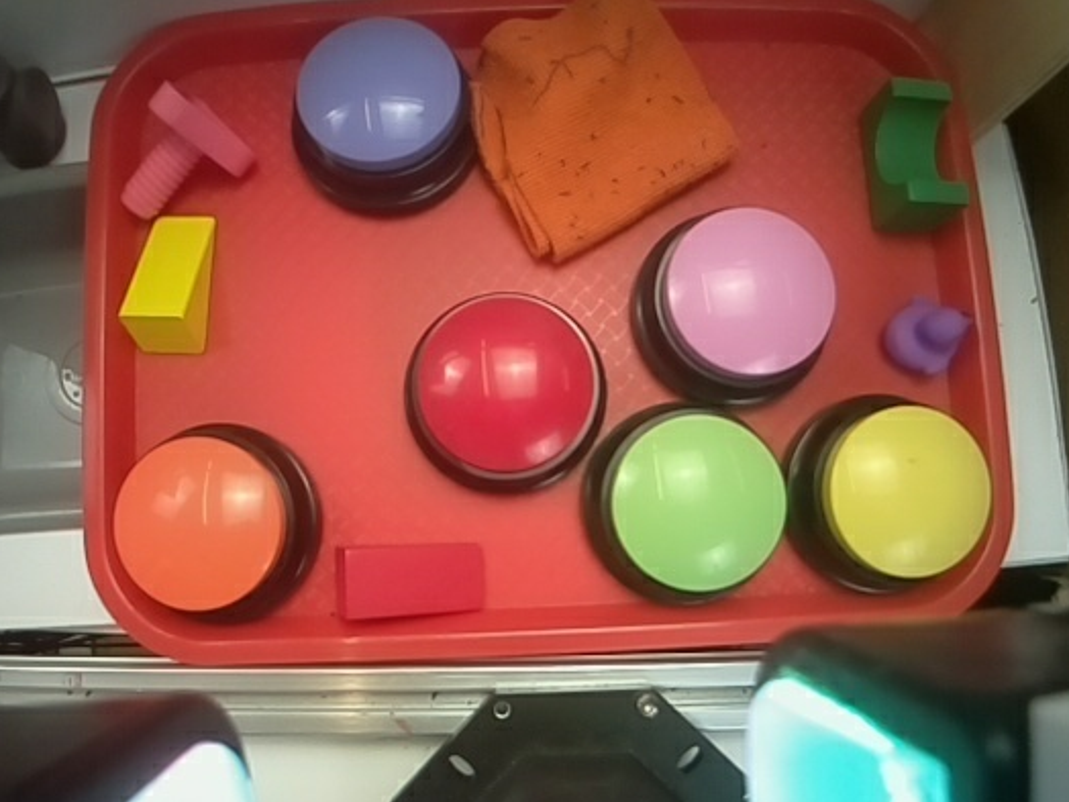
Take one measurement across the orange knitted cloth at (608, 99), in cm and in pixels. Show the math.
Physical size ≈ 10.4 cm
Opposite edges: (487, 170), (688, 53)
Apparent size = √((688 − 487)² + (170 − 53)²) = 233 px
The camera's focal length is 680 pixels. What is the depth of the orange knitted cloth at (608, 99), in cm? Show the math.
Distance from the camera = focal length × physical size ÷ apparent size = 680 × 10.4 ÷ 233 = 30.4 cm
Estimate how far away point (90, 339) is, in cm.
29.5
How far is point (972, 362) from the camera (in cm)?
29.5
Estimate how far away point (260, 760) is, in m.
0.29
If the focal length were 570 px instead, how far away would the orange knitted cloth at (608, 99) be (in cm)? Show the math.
Distance from the camera = focal length × physical size ÷ apparent size = 570 × 10.4 ÷ 233 = 25.4 cm
